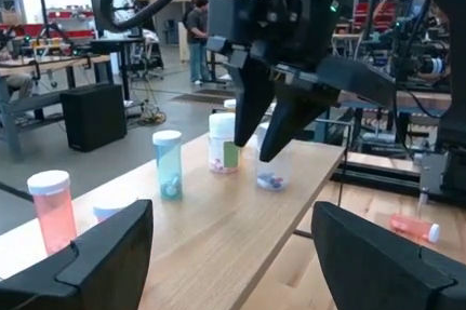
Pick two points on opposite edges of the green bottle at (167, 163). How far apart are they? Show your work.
True size ≈ 6.6 cm
Edges: (167, 130), (167, 199)
Size in pixels = 199 - 130 = 69 px
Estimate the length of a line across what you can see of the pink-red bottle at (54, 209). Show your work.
True size ≈ 2.4 cm
Edges: (37, 215), (72, 205)
Size in pixels = √((72 - 37)² + (215 - 205)²) = 36 px
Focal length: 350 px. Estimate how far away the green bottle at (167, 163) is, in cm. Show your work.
Depth = focal length × true size / size in pixels = 350 × 6.6 / 69 = 33.5 cm
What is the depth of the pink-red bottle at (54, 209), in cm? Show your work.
Depth = focal length × true size / size in pixels = 350 × 2.4 / 36 = 23.3 cm
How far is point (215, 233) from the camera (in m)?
0.279
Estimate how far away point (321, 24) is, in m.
0.276
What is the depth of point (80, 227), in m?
0.290
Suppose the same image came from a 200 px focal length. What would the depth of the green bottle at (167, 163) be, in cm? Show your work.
Depth = focal length × true size / size in pixels = 200 × 6.6 / 69 = 19.1 cm
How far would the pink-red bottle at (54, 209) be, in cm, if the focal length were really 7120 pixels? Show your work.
Depth = focal length × true size / size in pixels = 7120 × 2.4 / 36 = 474.7 cm
